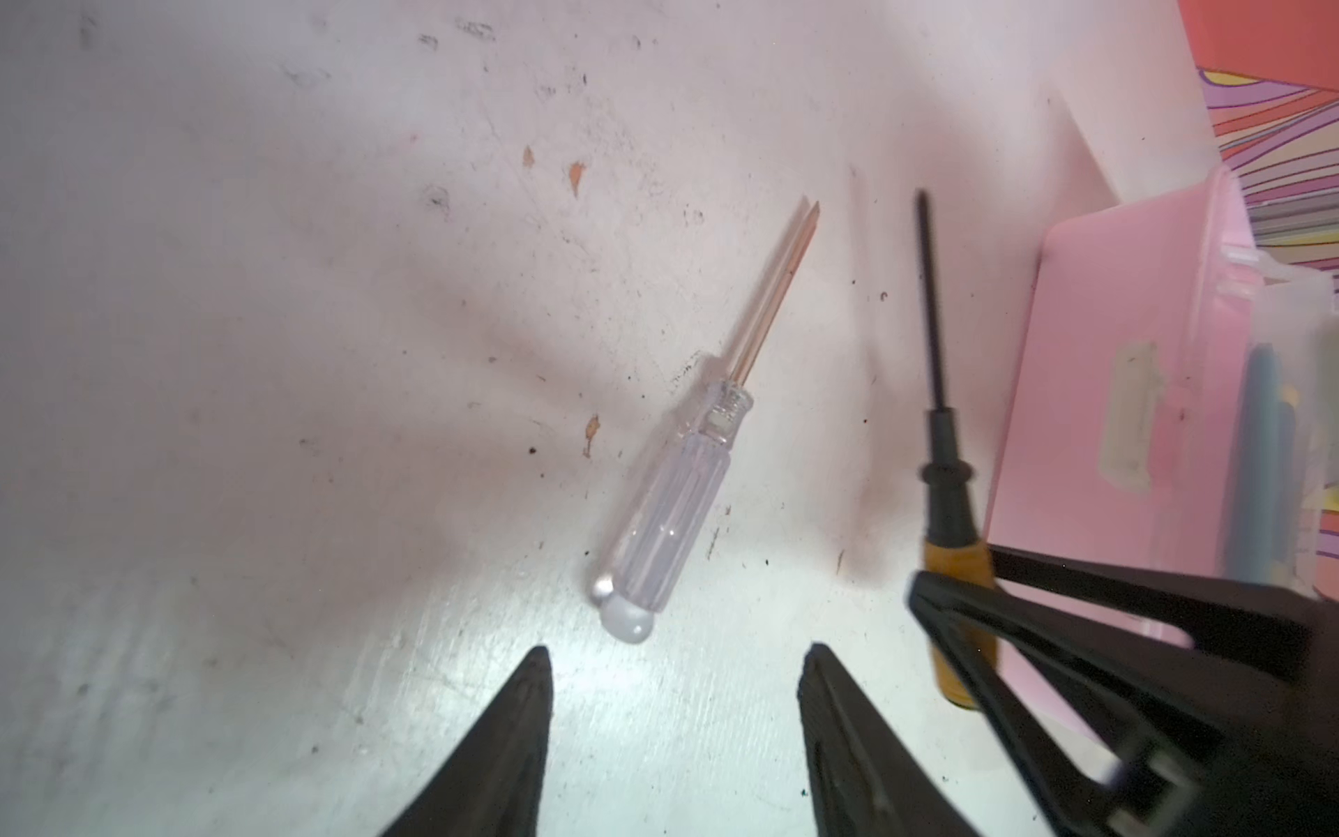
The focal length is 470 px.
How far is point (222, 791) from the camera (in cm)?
9.2
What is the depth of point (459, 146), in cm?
10.8
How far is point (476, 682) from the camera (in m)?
0.117
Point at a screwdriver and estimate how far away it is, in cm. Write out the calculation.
Location: (653, 547)
Endpoints: (613, 635), (809, 210)
Size in the image = √((809 − 613)² + (635 − 210)²) = 468 px
Real size ≈ 14.9 cm
Depth = focal length × real size ÷ size in the image = 470 × 14.9 ÷ 468 = 15.0 cm
